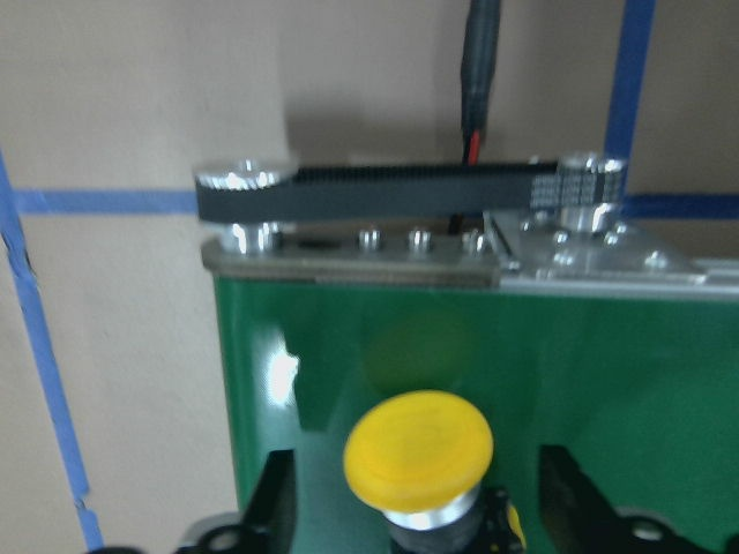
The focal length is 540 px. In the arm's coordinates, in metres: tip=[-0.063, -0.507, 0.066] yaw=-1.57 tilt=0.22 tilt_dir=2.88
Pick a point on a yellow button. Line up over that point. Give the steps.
Yellow button: at (419, 449)
Going straight down, the gripper lands at: (414, 471)
Offset right in the image ≈ 0.001 m
Offset up in the image ≈ 0.014 m
Image right, in the arm's axes = (cos(yaw), sin(yaw)) = (cos(-1.57), sin(-1.57)) = (0.001, -1.000)
Image up, in the arm's axes = (-sin(yaw), cos(yaw)) = (1.000, 0.001)
Move = offset right × image right + offset up × image up = 0.001 × (0.001, -1.000) + 0.014 × (1.000, 0.001) = (0.014, -0.001) m
New position = tip + move = (-0.063, -0.507) + (0.014, -0.001) = (-0.049, -0.508) m
Length of the move = √(0.014² + (-0.001)²) = 0.014 m
Lined up before moving (within 0.02 m)? 0.014 < 0.02, so yes
